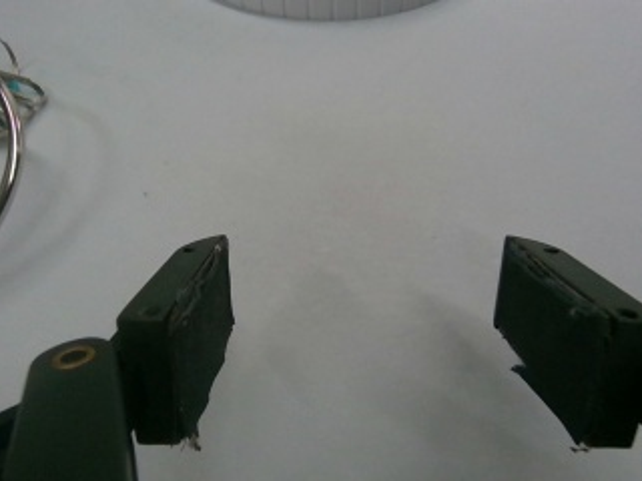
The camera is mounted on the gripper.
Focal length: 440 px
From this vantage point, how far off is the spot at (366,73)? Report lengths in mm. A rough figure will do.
170

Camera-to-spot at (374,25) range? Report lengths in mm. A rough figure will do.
185

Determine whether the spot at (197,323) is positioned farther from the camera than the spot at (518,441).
no

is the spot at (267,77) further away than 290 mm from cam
no

